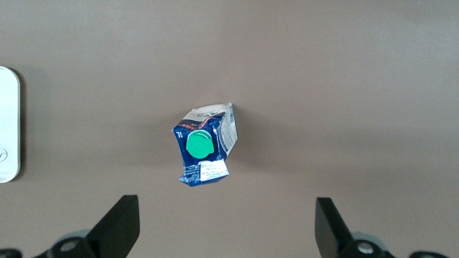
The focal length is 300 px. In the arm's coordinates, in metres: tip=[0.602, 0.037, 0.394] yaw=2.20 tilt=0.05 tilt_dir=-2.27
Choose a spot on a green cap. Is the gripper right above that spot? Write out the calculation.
Green cap: pixel (198, 142)
Spot straight below the gripper: (245, 114)
Error right in the picture: about -0.050 m
Error up in the picture: about -0.007 m
Picture right, in the arm's axes = (cos(yaw), sin(yaw)) = (cos(2.20), sin(2.20)) = (-0.589, 0.808)
Picture up, in the arm's axes = (-sin(yaw), cos(yaw)) = (-0.808, -0.589)
Move = error right * picture right + error up * picture up = -0.050 * (-0.589, 0.808) + (-0.007) * (-0.808, -0.589) = (0.035, -0.036) m
Target = tip + move = (0.602, 0.037) + (0.035, -0.036) = (0.637, 0.001) m
Length of the move = sqrt(0.035^2 + (-0.036)^2) = 0.050 m
Lined up (within 0.02 m)? 0.050 >= 0.02, so no
